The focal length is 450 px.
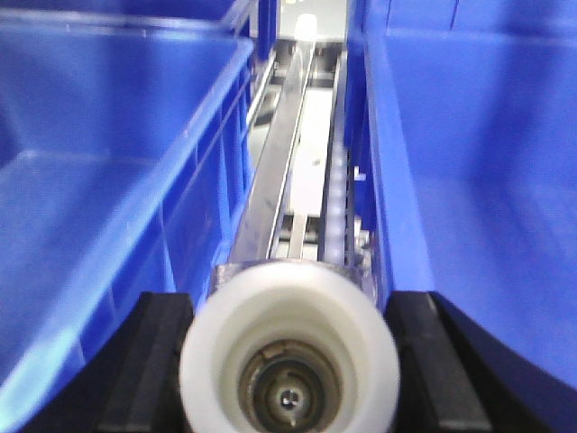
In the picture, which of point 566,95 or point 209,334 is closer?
point 209,334

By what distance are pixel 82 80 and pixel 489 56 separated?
1.415 feet

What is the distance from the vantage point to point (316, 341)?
99mm

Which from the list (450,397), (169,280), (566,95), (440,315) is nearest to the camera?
(450,397)

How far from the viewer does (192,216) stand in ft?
1.083

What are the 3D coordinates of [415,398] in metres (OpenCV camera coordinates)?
(0.022, 0.034, 0.078)

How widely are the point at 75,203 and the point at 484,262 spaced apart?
0.426 metres

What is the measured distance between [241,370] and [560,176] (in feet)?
1.696

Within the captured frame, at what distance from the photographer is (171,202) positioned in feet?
0.874

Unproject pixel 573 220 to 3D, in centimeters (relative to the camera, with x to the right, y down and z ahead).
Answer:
(28.6, 1.9, 44.7)

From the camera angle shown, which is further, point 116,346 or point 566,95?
point 566,95

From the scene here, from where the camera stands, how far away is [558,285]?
0.406m

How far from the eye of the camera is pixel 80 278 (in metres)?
0.186

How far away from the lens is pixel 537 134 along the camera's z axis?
47.3cm

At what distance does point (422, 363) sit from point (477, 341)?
1.1cm

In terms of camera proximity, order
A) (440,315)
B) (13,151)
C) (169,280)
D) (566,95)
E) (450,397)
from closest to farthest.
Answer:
(450,397) → (440,315) → (169,280) → (566,95) → (13,151)

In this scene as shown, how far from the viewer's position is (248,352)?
3.77 inches

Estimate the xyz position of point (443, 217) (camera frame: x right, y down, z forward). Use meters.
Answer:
(0.166, 0.017, 0.475)

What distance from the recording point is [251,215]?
468 mm

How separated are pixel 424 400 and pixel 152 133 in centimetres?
50.7

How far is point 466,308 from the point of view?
1.264 feet

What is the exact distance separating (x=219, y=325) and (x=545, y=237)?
0.456m

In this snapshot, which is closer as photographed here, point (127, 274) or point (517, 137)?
point (127, 274)
